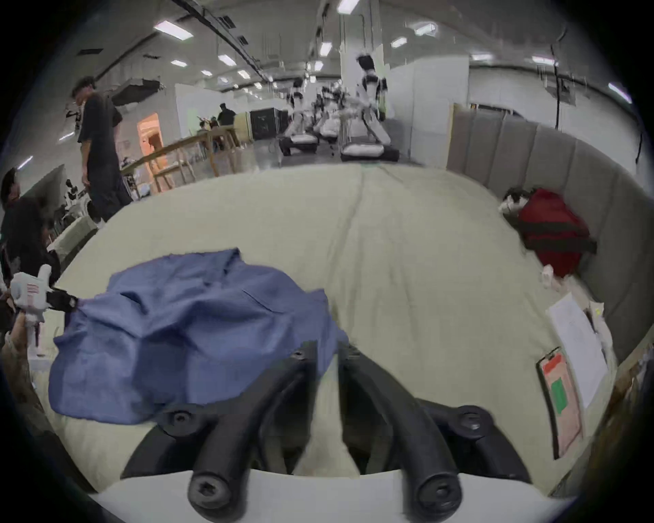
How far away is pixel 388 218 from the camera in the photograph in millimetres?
389

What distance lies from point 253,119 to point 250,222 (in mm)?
7860

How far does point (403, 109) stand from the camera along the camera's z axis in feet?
7.541

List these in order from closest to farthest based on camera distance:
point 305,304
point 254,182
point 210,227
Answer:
point 305,304
point 210,227
point 254,182

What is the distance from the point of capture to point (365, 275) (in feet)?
0.871

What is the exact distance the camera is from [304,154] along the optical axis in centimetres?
311.0

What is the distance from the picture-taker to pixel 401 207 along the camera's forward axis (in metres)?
0.431

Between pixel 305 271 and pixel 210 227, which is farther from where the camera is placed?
pixel 210 227

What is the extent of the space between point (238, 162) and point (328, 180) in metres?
3.833

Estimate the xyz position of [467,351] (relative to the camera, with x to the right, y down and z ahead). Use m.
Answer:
(0.158, 0.101, 0.166)

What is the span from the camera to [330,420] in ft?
0.426

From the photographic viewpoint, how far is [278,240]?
1.109 feet

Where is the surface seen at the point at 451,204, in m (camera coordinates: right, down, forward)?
(0.347, -0.161, 0.452)

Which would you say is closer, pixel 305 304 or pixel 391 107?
pixel 305 304

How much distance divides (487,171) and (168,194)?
143.0 centimetres

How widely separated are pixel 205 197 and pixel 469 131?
1.093 m

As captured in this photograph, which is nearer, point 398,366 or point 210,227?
point 398,366

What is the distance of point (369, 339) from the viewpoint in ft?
0.628

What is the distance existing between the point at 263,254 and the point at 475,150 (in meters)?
0.890

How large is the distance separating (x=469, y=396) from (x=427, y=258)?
21.2cm

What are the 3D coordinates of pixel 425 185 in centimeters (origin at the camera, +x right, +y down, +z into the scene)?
(33.3, -25.8, 56.7)

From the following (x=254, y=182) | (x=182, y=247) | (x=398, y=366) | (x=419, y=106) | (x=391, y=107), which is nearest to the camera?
(x=398, y=366)

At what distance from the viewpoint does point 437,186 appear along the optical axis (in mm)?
564
